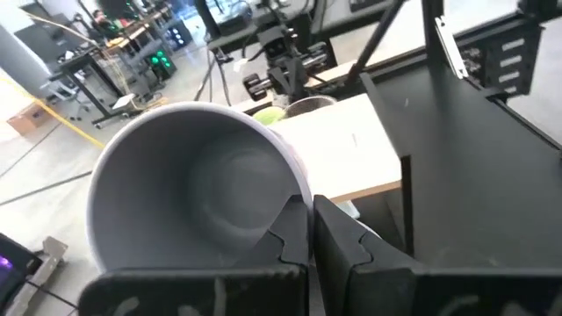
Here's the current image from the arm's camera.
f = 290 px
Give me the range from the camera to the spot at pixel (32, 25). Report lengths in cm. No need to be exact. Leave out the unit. 328
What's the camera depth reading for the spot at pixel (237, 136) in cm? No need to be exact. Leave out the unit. 15
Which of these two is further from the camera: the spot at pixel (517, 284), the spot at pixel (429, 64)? spot at pixel (429, 64)
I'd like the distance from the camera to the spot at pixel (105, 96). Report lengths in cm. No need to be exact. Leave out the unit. 408
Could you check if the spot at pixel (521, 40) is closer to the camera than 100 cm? Yes.
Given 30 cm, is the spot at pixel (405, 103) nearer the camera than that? No.
